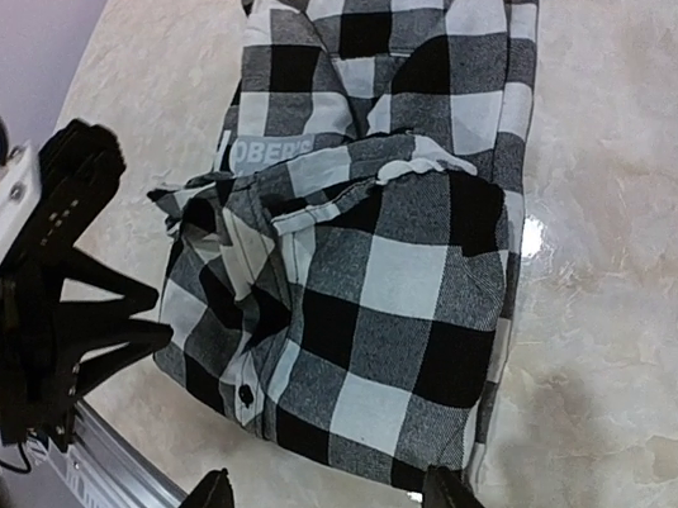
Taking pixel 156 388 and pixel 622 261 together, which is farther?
pixel 156 388

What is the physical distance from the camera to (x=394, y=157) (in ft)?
0.743

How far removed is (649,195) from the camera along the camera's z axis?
0.205 metres

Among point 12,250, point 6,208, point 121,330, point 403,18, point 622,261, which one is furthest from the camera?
point 403,18

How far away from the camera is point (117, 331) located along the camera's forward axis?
0.603 ft

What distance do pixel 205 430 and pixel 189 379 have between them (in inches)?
2.36

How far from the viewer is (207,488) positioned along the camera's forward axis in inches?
3.07

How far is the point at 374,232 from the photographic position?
227 millimetres

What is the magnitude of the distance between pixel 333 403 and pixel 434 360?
6.2 centimetres

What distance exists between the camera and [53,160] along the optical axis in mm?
123

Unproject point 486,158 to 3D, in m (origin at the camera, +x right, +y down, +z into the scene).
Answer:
(0.085, -0.055, 0.238)

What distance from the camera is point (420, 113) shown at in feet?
0.838

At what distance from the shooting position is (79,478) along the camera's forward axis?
15.85 inches

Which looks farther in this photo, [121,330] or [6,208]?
[121,330]

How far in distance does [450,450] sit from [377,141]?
0.168m

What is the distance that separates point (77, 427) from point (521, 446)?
461 mm

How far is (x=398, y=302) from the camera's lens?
21.9 cm

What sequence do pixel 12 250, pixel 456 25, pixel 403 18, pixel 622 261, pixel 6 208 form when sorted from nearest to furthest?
1. pixel 6 208
2. pixel 12 250
3. pixel 622 261
4. pixel 456 25
5. pixel 403 18

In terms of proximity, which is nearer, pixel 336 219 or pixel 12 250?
pixel 12 250

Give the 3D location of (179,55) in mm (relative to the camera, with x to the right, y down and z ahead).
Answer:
(-169, -215, 409)

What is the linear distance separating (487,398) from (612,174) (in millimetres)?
151

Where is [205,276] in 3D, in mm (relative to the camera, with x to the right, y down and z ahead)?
(-92, 16, 289)

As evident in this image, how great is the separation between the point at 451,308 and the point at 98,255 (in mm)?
387
